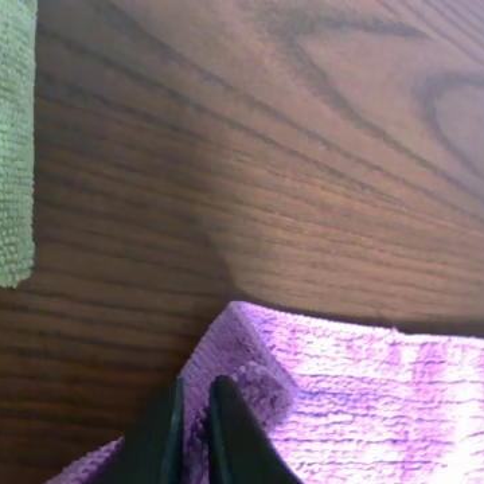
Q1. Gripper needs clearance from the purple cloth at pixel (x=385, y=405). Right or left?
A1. Left.

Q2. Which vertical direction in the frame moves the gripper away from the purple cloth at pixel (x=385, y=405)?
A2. Up.

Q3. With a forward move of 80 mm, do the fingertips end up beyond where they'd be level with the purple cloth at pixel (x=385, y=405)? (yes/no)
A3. Yes.

